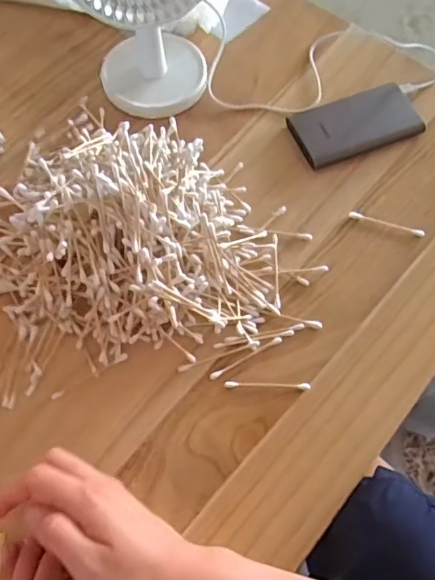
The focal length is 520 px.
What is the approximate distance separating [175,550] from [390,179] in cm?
39.6

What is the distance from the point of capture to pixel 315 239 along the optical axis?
500mm

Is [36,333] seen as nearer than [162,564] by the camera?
No

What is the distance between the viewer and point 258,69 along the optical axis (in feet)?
1.93

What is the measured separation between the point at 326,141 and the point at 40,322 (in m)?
0.33

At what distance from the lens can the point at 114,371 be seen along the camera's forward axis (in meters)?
0.45

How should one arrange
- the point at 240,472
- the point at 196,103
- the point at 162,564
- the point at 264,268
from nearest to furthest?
1. the point at 162,564
2. the point at 240,472
3. the point at 264,268
4. the point at 196,103

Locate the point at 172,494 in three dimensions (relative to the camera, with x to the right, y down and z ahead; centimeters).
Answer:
(-3.5, 16.0, 41.0)

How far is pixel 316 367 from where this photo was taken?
0.45 metres

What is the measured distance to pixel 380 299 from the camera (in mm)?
477

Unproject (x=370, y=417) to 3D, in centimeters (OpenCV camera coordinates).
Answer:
(12.7, 10.5, 43.0)

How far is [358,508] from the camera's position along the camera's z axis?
0.39 meters

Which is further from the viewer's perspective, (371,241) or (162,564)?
(371,241)

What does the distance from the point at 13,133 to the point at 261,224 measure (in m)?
0.28

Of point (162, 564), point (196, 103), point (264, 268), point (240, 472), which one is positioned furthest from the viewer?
point (196, 103)

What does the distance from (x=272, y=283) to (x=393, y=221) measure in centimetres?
14.0

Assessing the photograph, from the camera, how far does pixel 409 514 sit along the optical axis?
0.37m

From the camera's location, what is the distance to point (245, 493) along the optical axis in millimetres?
408

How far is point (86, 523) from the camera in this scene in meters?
0.33

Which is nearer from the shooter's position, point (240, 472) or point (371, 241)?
point (240, 472)

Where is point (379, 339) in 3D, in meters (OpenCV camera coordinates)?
(0.144, 0.044, 0.461)

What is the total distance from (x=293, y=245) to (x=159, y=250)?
0.448 feet

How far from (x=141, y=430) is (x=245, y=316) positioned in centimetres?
13.1
